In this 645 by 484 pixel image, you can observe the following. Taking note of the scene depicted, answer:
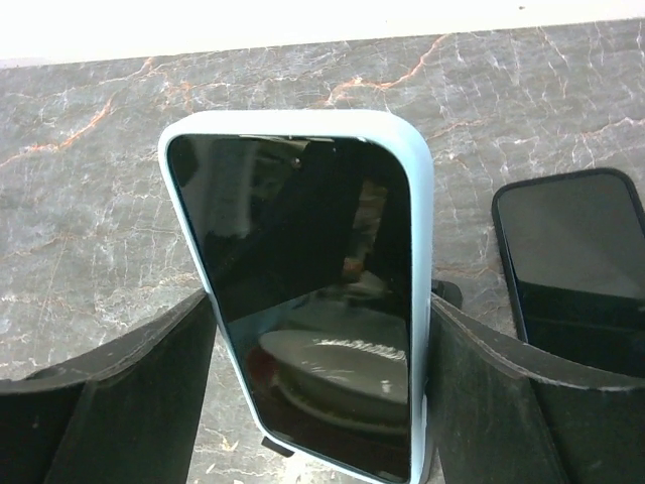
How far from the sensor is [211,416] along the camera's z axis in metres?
0.269

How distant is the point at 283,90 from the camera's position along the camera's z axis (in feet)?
1.127

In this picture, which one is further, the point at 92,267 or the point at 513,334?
the point at 92,267

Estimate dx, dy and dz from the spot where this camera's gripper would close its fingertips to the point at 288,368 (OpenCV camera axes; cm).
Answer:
(-0.9, 2.1, -1.7)

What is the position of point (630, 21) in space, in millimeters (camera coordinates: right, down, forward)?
(208, -148, 263)

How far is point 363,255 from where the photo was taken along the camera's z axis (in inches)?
3.62

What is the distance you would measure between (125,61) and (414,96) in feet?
1.092

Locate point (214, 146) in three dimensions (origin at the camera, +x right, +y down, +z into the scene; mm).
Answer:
(-24, -21, 88)

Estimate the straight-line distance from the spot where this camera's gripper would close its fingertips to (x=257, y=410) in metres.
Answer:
0.060

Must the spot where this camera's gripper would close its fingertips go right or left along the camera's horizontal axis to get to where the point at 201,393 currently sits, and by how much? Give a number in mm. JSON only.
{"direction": "left", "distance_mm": 37}

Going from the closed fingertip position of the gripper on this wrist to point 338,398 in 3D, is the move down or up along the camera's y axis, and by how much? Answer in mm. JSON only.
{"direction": "down", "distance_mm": 31}

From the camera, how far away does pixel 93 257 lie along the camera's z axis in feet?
1.162

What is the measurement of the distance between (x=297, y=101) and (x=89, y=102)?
25.9cm

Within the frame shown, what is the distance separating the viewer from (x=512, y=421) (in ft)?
0.238

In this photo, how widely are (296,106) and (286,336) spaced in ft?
0.843

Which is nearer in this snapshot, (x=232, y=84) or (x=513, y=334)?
(x=513, y=334)

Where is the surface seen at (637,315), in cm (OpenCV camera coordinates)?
(16.3, 3.7, 20.1)

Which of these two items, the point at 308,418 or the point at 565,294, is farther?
the point at 565,294

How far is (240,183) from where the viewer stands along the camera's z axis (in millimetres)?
91

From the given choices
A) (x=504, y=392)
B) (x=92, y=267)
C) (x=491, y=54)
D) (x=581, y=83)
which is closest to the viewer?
(x=504, y=392)

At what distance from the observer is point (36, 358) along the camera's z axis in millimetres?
337

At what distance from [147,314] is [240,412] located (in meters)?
0.114

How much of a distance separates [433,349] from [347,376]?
0.091ft

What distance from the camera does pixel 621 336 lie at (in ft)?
0.657

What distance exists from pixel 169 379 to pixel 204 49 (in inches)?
15.23

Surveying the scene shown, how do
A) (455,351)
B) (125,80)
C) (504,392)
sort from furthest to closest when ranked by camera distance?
1. (125,80)
2. (455,351)
3. (504,392)

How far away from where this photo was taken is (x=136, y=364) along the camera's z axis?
8.2cm
